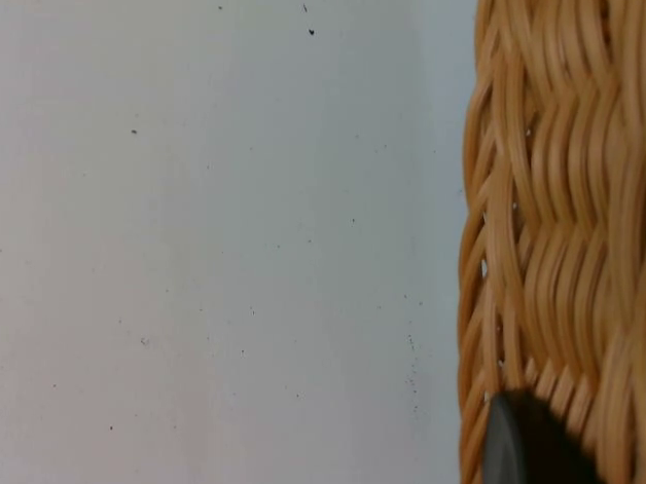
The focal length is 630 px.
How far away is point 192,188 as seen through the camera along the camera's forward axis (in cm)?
26.7

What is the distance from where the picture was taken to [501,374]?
0.387 ft

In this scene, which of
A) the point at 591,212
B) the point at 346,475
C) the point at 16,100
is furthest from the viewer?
the point at 346,475

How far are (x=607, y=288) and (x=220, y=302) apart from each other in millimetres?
196

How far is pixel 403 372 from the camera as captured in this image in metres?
0.319

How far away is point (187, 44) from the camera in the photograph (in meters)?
0.269

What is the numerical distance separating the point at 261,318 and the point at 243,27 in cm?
12.8

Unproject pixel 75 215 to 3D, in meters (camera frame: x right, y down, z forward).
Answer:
(-0.095, -0.010, 0.245)

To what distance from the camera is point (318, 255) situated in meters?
0.295

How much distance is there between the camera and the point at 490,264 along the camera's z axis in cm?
11.7

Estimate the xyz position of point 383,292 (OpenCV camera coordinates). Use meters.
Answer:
(0.030, 0.025, 0.314)

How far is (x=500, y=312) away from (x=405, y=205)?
21.0cm

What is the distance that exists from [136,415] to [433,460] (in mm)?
156

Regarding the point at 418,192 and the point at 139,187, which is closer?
the point at 139,187

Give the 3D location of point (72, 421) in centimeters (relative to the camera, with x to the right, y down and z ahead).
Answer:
(-9.5, 6.9, 24.1)

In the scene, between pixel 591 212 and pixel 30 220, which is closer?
pixel 591 212

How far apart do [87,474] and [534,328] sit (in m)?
0.200

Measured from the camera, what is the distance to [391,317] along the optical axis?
316 millimetres

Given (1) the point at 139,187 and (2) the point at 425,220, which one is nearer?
(1) the point at 139,187

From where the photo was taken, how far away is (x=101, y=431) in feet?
0.809

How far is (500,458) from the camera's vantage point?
0.104 m

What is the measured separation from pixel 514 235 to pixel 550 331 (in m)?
0.018

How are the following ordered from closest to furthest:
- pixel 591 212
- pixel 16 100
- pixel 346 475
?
pixel 591 212 → pixel 16 100 → pixel 346 475
